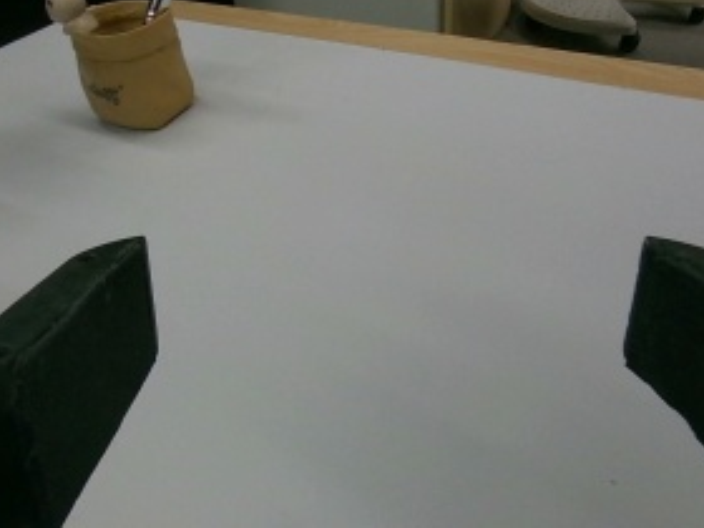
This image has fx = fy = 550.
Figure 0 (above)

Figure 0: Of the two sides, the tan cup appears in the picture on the left.
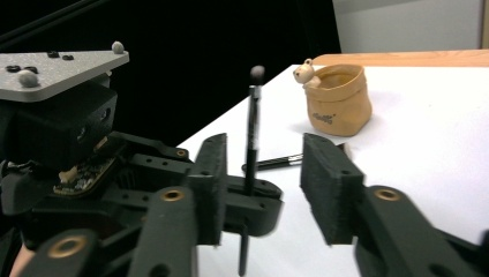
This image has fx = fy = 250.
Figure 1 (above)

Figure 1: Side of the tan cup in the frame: right.
